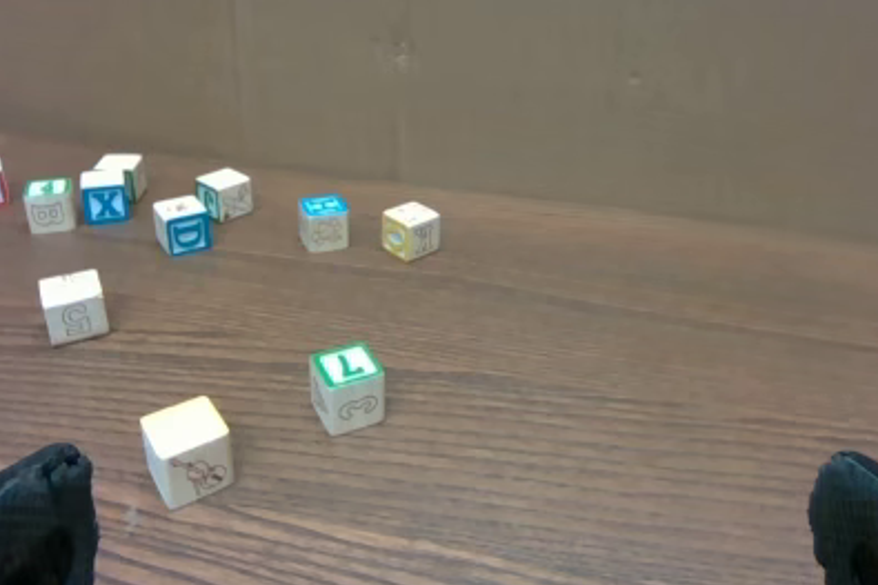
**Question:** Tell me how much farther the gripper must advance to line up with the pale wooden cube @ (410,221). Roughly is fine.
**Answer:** 39 cm along the approach axis.

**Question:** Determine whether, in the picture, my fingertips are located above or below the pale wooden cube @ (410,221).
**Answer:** In the picture, the fingertips are below the pale wooden cube @ (410,221).

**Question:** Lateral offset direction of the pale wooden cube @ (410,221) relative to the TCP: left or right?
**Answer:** The pale wooden cube @ (410,221)? left.

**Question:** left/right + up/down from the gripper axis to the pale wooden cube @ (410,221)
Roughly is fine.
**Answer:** The gripper should go 4 cm to the left and 14 cm down.

